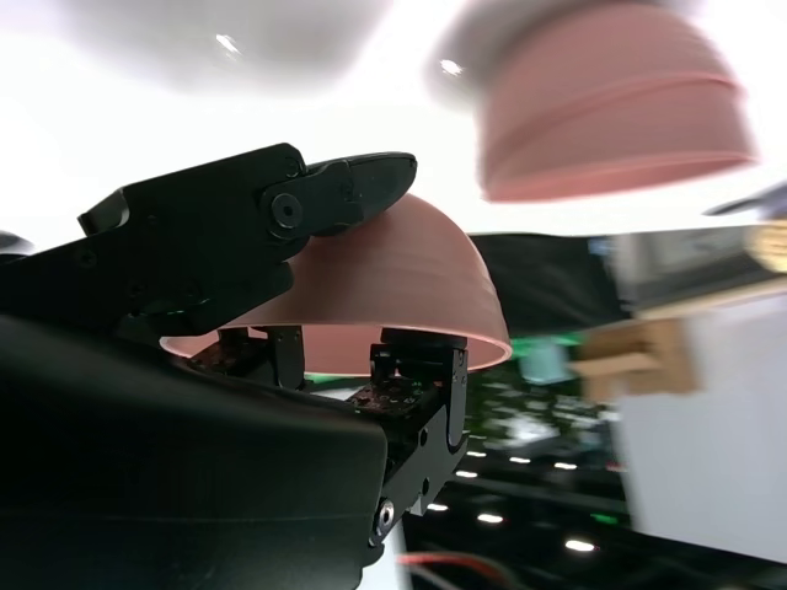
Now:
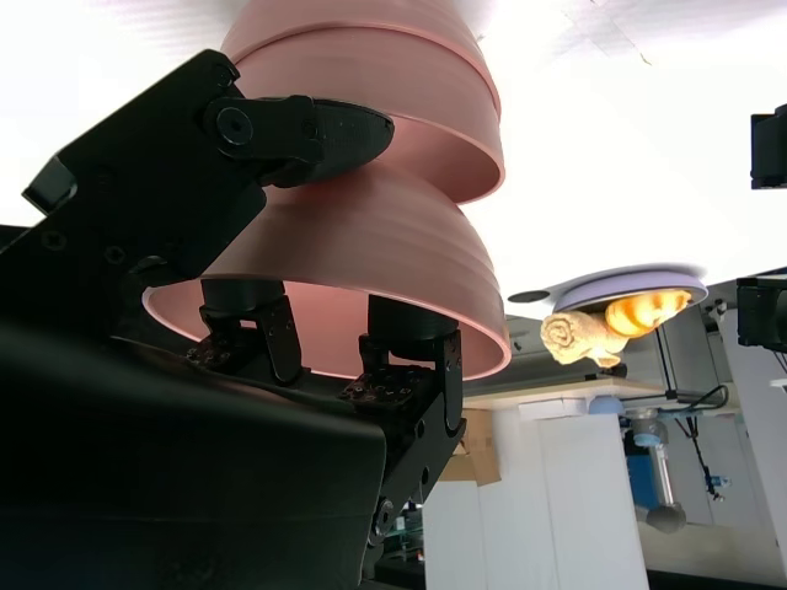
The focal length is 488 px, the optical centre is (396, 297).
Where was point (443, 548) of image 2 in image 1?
[643, 460]
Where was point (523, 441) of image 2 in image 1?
[721, 346]
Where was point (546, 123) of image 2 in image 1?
[757, 51]
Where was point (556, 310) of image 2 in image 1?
[765, 215]
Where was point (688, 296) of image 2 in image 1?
out of view
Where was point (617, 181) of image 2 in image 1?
out of view
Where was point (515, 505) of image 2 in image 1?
[721, 413]
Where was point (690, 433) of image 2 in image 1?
out of view
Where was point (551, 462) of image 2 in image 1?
[760, 365]
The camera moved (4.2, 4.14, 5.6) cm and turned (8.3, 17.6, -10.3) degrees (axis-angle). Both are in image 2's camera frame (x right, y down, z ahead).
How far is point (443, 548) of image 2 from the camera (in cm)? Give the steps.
Match in image 1: (643, 460)
Lens distortion: small
Corrected for the turn = (643, 460) rotated by (-8.3, -17.6, 10.3) degrees = (448, 552)
Shift in x = 448 - 443 = 5 px, too small to triangulate
Estimated depth ~ 224.7 cm
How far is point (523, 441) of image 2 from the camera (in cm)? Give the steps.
Match in image 1: (721, 346)
Lens distortion: small
Corrected for the turn = (721, 346) rotated by (-8.3, -17.6, 10.3) degrees = (525, 447)
Shift in y = 447 - 441 = 6 px, too small to triangulate
Estimated depth ~ 210.8 cm
